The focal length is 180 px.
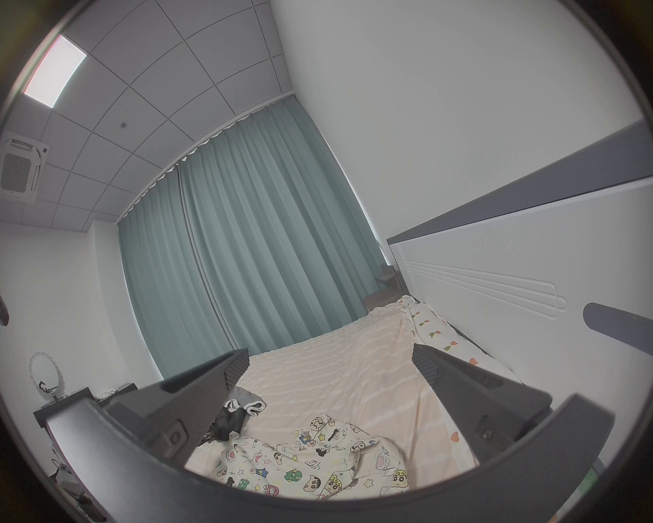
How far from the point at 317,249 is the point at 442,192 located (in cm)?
129.5

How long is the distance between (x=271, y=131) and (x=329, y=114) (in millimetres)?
942

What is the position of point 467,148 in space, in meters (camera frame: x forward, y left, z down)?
(0.230, -0.255, -0.202)

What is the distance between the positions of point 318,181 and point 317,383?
1.613 metres

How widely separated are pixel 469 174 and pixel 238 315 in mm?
1930

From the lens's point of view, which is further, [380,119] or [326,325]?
[326,325]

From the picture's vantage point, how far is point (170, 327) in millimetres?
1632

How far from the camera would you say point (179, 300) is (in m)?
1.634

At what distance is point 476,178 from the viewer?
0.243 meters

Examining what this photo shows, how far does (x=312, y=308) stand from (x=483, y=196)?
152.9cm

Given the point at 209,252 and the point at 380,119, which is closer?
the point at 380,119

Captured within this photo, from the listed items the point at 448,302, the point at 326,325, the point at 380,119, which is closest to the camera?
the point at 380,119

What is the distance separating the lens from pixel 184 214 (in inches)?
64.72

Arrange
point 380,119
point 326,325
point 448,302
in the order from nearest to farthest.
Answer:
point 380,119
point 448,302
point 326,325

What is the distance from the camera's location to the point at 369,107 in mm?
520

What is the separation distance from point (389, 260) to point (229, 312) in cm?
162.6

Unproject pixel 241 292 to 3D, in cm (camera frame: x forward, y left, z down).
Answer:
(163.0, 84.1, 31.1)

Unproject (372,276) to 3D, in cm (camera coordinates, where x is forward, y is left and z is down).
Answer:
(162.0, -43.3, 15.1)

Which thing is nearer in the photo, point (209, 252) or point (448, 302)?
point (448, 302)

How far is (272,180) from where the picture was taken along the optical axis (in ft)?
5.344

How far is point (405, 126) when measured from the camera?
0.391 meters

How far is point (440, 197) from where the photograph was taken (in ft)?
1.281

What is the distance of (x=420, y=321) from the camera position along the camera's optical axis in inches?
26.01
